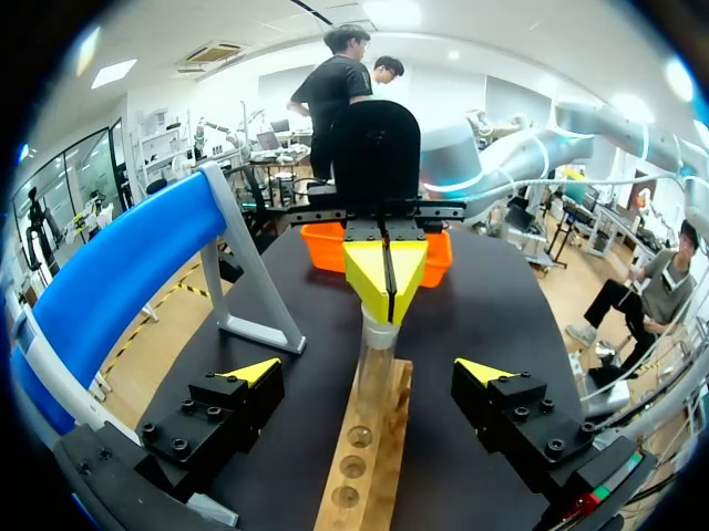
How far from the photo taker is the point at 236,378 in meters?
0.07

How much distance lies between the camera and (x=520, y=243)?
1.80 m

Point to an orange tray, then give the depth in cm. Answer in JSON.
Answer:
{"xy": [330, 247], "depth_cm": 44.1}

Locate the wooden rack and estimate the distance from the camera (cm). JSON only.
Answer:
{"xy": [365, 470], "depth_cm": 14.5}

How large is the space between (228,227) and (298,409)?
23.5 centimetres

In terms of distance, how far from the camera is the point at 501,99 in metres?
3.23

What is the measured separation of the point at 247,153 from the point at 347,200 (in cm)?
278.6

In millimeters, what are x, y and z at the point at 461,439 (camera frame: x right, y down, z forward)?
(122, 208, 229)

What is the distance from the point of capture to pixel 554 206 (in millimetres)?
3239

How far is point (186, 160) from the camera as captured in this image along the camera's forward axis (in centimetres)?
185.5

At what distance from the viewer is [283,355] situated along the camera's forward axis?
0.33m

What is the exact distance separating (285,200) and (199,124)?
1429 mm

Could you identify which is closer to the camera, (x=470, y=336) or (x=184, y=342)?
(x=470, y=336)

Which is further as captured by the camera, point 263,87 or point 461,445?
point 263,87

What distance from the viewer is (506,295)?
44.7cm

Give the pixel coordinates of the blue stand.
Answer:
(116, 282)

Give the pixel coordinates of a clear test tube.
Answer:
[376, 371]

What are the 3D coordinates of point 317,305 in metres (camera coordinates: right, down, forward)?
(-0.086, 0.051, 0.409)

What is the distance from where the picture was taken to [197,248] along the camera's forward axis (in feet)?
0.57

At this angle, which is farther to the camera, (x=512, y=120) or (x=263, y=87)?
(x=263, y=87)

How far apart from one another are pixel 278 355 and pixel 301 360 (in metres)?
0.04
